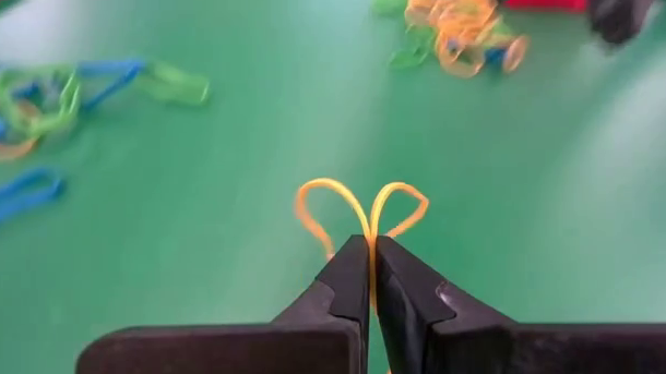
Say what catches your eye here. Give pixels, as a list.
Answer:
- yellow rubber band [361, 210]

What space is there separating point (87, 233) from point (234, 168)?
0.313ft

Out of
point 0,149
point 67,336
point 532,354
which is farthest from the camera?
point 0,149

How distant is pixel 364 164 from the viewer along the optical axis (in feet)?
0.858

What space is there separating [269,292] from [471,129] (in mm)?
208

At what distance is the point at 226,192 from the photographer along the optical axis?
23.7 cm

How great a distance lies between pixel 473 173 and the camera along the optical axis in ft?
0.877

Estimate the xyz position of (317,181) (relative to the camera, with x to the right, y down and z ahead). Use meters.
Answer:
(-0.011, -0.004, 0.242)

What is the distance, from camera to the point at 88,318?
18.6 centimetres

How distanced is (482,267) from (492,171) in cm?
8.3

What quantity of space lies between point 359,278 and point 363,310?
1.4cm

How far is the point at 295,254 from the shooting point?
21.7 cm

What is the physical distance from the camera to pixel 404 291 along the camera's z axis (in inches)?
2.75

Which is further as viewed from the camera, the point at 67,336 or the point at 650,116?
the point at 650,116

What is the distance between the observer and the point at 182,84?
288mm

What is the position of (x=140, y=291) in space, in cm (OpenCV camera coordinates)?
(-10.7, 5.8, 19.6)

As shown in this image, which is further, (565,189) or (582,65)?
(582,65)

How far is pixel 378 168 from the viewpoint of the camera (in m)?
0.261
